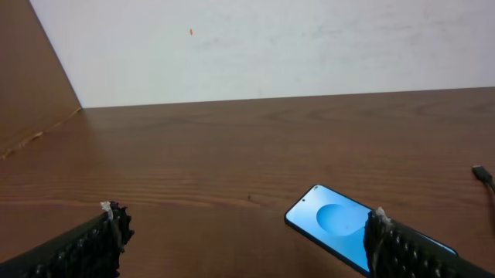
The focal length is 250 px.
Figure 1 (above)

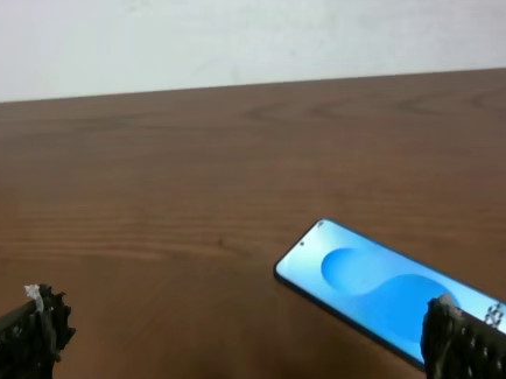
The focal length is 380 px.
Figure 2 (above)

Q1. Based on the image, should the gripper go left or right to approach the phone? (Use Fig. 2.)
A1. right

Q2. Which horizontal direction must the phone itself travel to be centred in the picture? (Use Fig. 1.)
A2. left

